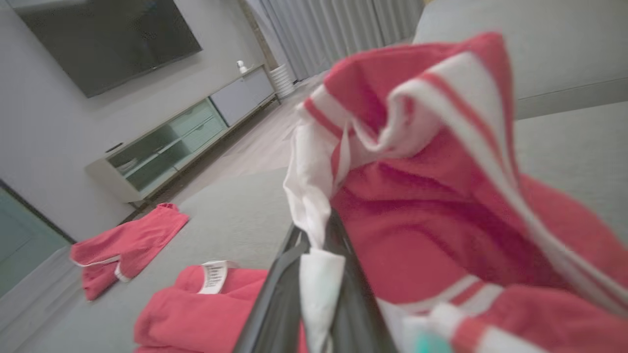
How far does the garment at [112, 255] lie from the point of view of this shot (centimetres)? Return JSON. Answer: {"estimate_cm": 35.1}
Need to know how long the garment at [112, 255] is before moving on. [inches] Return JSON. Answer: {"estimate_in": 6.8}
